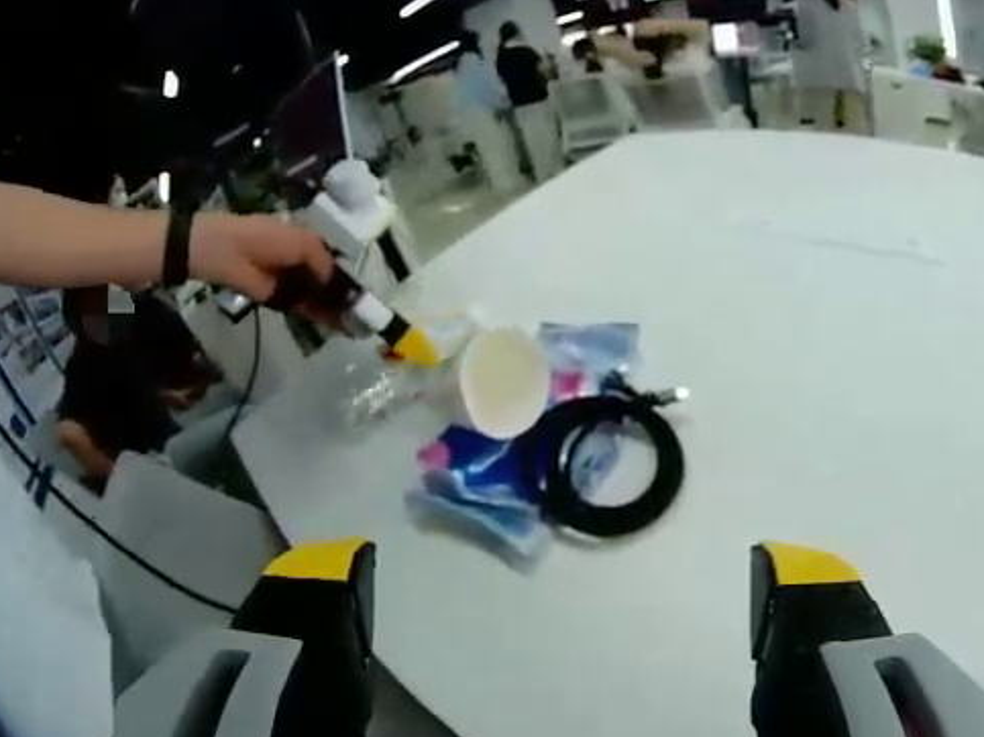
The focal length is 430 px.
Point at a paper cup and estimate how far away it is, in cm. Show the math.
Location: (498, 379)
Edges: (479, 430), (520, 330)
Span in the image = √((520 − 479)² + (430 − 330)²) = 108 px
Physical span ≈ 7.0 cm
Depth = focal length × physical span / span in the image = 430 × 7.0 / 108 = 27.9 cm
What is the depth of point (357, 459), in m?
0.364
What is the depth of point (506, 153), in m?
3.744
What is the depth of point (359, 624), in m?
0.075
